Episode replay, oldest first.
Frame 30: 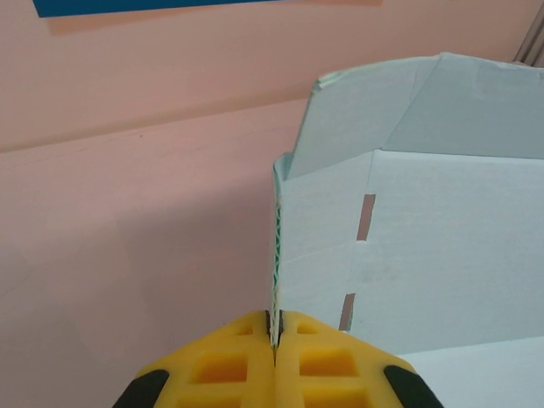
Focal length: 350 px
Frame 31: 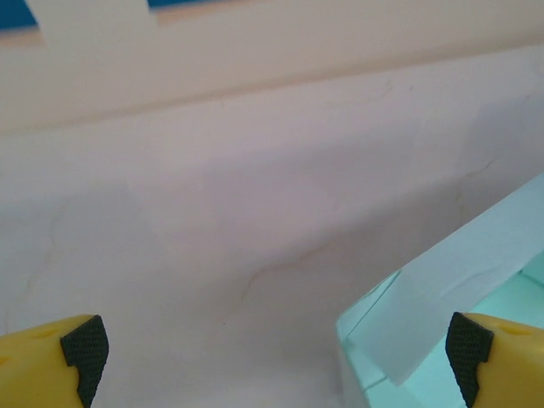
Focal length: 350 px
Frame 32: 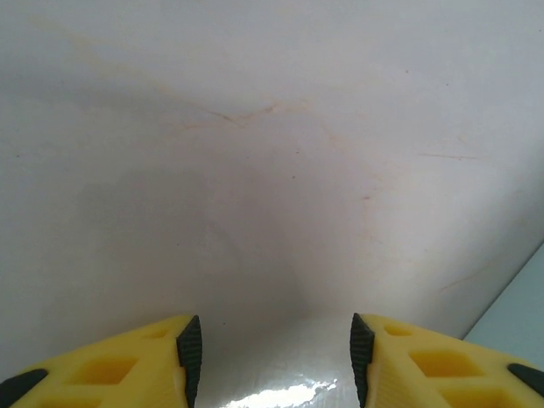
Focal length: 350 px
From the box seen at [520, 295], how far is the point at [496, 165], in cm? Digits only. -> 4.9
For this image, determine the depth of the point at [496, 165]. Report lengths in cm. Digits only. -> 13.1
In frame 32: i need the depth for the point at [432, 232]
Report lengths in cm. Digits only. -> 12.0
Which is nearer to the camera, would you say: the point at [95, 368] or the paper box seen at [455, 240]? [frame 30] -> paper box seen at [455, 240]
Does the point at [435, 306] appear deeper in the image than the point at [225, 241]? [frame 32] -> yes
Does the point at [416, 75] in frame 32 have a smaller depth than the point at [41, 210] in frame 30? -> yes
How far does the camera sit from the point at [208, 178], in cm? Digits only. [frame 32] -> 9.5
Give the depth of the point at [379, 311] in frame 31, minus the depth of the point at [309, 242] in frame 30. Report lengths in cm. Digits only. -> 4.6
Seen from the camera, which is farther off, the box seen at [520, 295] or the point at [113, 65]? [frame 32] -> box seen at [520, 295]
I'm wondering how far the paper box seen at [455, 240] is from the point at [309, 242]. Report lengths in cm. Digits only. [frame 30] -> 6.9
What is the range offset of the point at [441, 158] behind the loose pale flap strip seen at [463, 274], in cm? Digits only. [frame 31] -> 21.9
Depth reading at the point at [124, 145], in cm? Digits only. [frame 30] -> 39.0
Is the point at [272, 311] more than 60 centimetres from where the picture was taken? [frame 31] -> no
